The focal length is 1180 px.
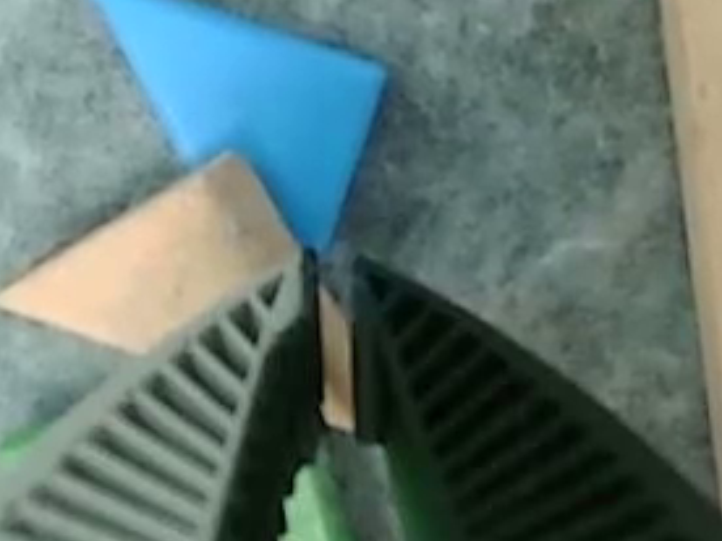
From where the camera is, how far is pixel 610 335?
0.471ft

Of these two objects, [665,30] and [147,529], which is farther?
[665,30]

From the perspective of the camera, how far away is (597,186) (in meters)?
0.140

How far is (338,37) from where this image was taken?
0.137m

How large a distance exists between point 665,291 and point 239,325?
0.056m

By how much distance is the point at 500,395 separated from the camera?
104 millimetres

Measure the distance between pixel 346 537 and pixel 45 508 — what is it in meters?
0.059

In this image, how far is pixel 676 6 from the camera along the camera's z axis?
0.422 ft

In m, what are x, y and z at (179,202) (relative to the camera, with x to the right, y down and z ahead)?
(-0.019, -0.007, 0.124)

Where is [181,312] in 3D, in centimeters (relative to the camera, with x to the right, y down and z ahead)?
(-1.9, 0.4, 12.9)

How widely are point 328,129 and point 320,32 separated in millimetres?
13

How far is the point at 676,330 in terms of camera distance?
0.143 meters

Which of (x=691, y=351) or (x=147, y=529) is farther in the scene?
(x=691, y=351)

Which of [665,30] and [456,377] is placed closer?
[456,377]

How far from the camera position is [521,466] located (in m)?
0.095

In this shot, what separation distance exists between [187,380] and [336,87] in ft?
0.135

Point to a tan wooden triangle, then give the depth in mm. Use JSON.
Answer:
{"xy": [150, 262], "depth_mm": 128}

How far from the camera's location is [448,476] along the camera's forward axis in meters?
0.096
